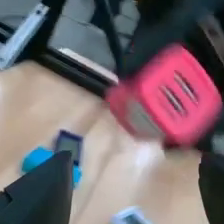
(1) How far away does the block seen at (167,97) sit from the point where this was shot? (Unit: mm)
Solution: 138
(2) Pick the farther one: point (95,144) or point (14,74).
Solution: point (14,74)
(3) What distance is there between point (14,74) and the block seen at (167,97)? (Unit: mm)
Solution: 458
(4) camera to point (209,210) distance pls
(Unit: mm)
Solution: 97
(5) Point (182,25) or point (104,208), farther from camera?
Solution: point (104,208)
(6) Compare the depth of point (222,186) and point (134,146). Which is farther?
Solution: point (134,146)
